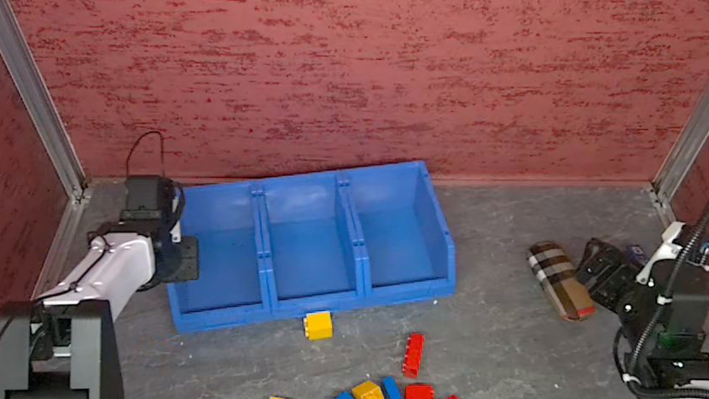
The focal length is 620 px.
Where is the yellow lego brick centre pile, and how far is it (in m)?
(369, 394), 0.921 m
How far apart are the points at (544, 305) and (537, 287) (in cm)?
3.7
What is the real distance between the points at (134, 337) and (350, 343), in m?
0.358
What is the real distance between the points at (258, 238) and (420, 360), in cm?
32.8
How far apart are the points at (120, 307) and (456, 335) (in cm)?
57.2
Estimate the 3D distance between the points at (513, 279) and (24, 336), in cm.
80.5
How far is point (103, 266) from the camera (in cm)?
63.1
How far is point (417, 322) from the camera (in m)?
1.037
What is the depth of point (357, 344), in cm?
101.5
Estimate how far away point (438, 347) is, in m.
1.007
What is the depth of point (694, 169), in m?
1.185
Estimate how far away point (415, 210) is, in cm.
117.0
